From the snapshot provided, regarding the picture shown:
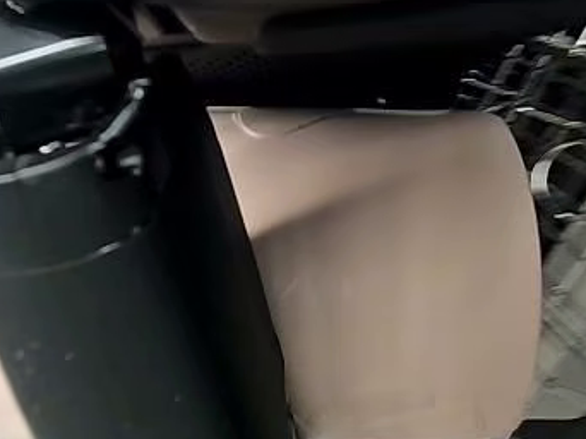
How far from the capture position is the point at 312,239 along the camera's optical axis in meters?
0.100

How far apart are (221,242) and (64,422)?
31 mm

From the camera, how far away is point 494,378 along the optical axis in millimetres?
109

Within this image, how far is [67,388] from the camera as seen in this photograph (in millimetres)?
65

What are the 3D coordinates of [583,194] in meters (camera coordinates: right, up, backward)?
(0.195, 0.017, -0.358)

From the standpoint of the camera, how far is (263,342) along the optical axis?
80mm

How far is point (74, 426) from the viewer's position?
0.221 feet

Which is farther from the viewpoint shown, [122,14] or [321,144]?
[321,144]

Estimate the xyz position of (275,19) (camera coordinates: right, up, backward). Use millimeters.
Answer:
(-2, 22, -57)

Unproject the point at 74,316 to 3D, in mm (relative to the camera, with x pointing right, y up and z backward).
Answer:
(-26, -12, -61)

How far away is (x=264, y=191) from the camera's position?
10.1 cm

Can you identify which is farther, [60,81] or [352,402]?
[352,402]

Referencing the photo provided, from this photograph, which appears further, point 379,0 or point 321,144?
point 321,144

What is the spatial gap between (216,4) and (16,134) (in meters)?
0.027

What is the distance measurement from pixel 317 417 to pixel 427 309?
0.103ft

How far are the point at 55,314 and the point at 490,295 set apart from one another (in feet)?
0.264

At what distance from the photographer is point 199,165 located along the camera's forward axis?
0.065 metres

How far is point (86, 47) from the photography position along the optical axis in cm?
5.4

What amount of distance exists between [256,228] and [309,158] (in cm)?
1.7

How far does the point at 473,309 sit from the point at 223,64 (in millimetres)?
67

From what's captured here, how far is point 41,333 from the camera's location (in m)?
0.062
